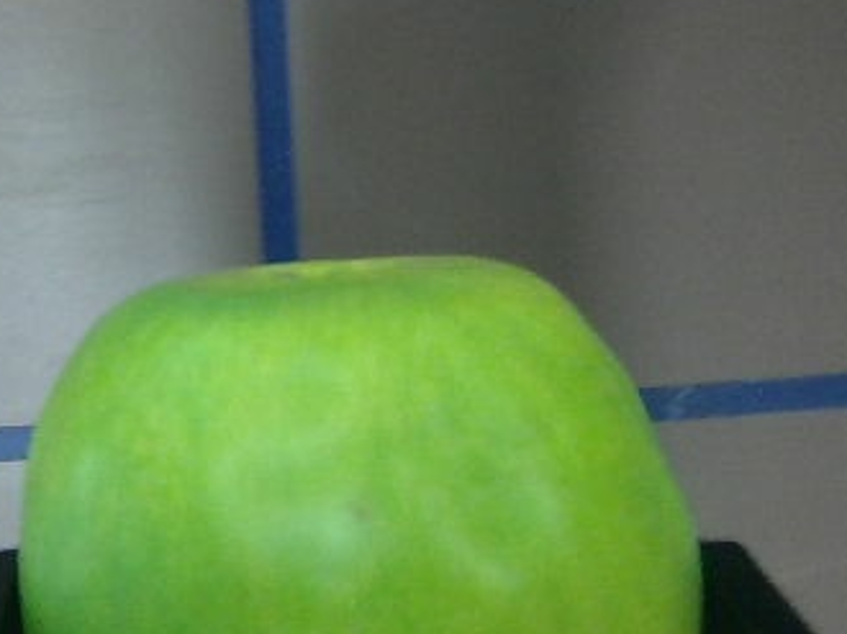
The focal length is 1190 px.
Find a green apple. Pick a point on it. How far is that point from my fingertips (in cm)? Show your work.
Where the fingertips would meet: at (348, 583), depth ≈ 16.0 cm
Green apple: at (355, 517), depth ≈ 11.3 cm
Forward = object depth − fingertip depth = 11.3 − 16.0 = -4.7 cm
Right of the fingertips ≈ -0.3 cm
Down from the fingertips ≈ -2.3 cm
Total distance = √(forward² + right² + down²) = √((-4.7)² + (-0.3)² + (-2.3)²) = 5.2 cm
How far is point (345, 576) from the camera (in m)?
0.111
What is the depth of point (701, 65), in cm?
31.9
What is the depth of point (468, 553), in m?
0.112
